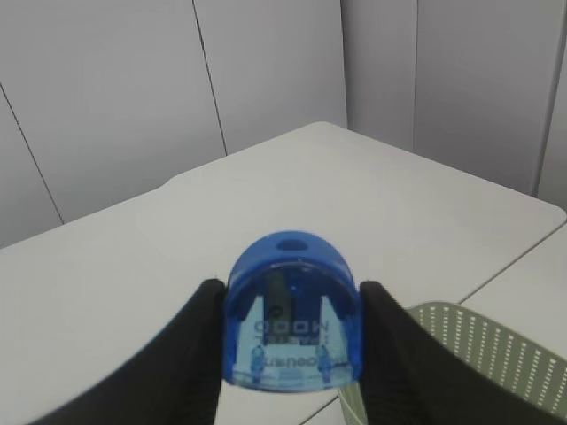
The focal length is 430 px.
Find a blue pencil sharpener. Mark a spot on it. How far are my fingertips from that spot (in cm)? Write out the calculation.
Where the fingertips would meet: at (292, 312), depth ≈ 12.0 cm
Blue pencil sharpener: at (291, 333), depth ≈ 10.8 cm
Forward = object depth - fingertip depth = 10.8 - 12.0 = -1.2 cm
Right of the fingertips ≈ 0.0 cm
Down from the fingertips ≈ 0.2 cm
Total distance = sqrt(forward^2 + right^2 + down^2) = sqrt((-1.2)^2 + 0.0^2 + 0.2^2) = 1.2 cm
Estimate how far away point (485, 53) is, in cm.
74.8
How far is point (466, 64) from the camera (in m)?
0.786
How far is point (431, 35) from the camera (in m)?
0.822
